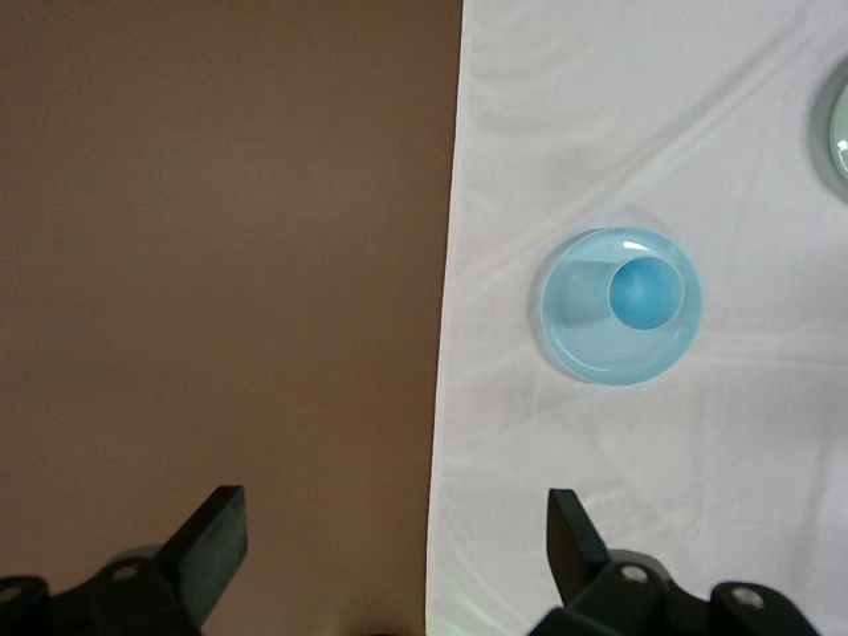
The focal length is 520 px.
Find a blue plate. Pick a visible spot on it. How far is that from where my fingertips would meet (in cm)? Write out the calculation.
Where the fingertips would meet: at (395, 517), depth ≈ 16.4 cm
Blue plate: at (604, 351), depth ≈ 60.8 cm
Ahead = object depth − fingertip depth = 60.8 − 16.4 = 44.4 cm
Right of the fingertips ≈ 22.0 cm
Down from the fingertips ≈ -2.9 cm
Total distance = √(ahead² + right² + down²) = √(44.4² + 22.0² + (-2.9)²) = 49.6 cm
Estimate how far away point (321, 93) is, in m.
0.574
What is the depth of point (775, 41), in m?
0.554
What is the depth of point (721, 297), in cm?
60.0
